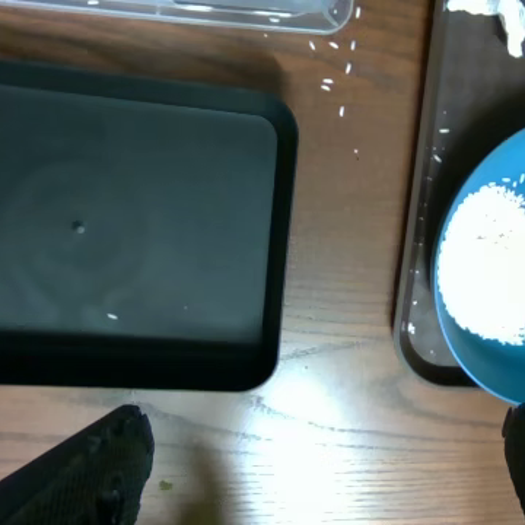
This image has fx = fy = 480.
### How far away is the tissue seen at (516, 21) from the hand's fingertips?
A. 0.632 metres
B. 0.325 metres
B

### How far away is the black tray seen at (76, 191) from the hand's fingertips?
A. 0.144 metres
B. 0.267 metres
B

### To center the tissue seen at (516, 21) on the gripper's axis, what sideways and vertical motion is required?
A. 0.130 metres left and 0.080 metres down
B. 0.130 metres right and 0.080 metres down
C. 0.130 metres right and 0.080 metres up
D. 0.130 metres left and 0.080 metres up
C

